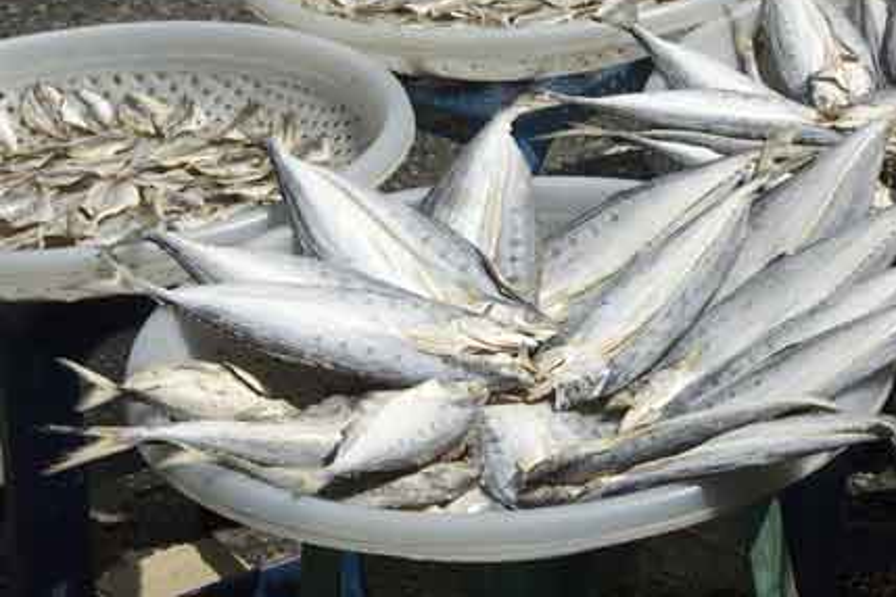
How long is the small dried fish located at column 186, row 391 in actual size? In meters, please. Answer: 0.17 m
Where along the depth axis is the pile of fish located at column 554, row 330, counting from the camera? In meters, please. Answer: 1.83 m
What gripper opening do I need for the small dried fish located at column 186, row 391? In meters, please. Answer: 0.04 m
